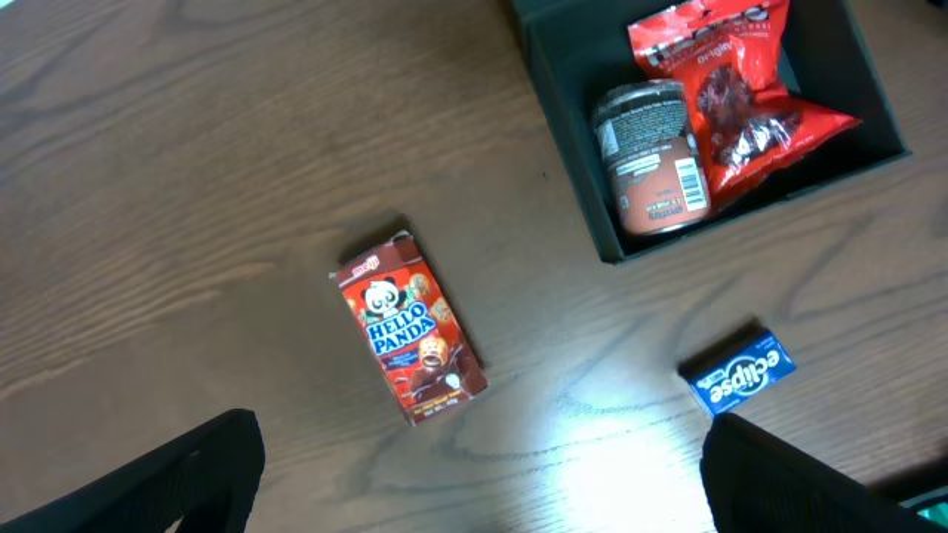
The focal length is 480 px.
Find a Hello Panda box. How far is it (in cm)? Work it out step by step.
Pixel: (419, 347)
Edges: (369, 250), (451, 406)
Size in the image = sqrt((451 - 369)**2 + (406 - 250)**2) = 176 px
Physical size ~ 14.2 cm
Depth = focal length * physical size / size in the image = 480 * 14.2 / 176 = 38.7 cm
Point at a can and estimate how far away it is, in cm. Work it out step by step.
Pixel: (640, 116)
Edges: (632, 84), (668, 229)
Size in the image = sqrt((668 - 632)**2 + (229 - 84)**2) = 149 px
Physical size ~ 10.5 cm
Depth = focal length * physical size / size in the image = 480 * 10.5 / 149 = 33.8 cm
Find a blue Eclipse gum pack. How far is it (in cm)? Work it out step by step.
Pixel: (759, 364)
Edges: (698, 400), (782, 348)
Size in the image = sqrt((782 - 698)**2 + (400 - 348)**2) = 99 px
Physical size ~ 7.7 cm
Depth = focal length * physical size / size in the image = 480 * 7.7 / 99 = 37.3 cm
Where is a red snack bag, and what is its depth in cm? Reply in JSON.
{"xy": [705, 43], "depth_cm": 35.8}
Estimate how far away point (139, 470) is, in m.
0.068
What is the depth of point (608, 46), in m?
0.397
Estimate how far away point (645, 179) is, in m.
0.339
